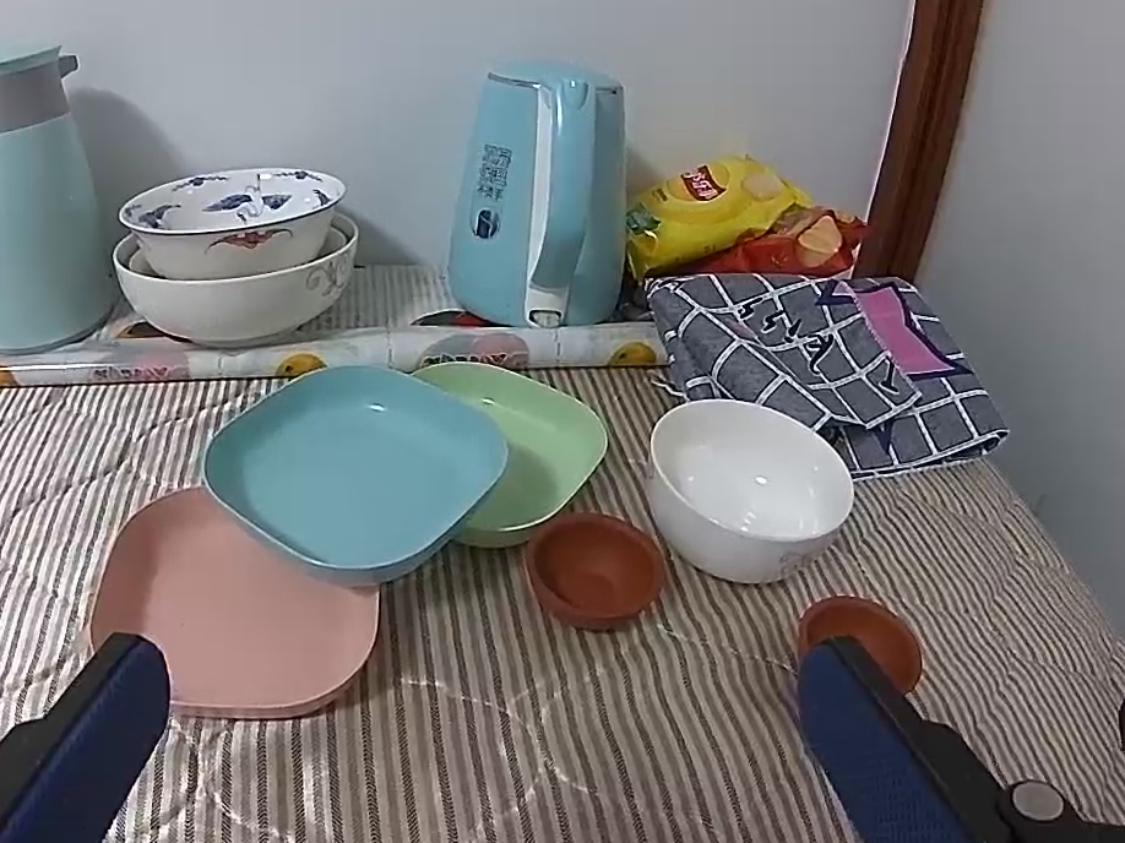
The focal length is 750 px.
Query: Is the measured width of the electric kettle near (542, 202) below 5cm?
Result: no
Query: where is the electric kettle near (542, 202) relative to the green plate near (555, 434) in camera left/right, up/down, forward/back terms? Report lengths in cm.
Result: 0.4cm to the left; 16.7cm up; 4.5cm forward
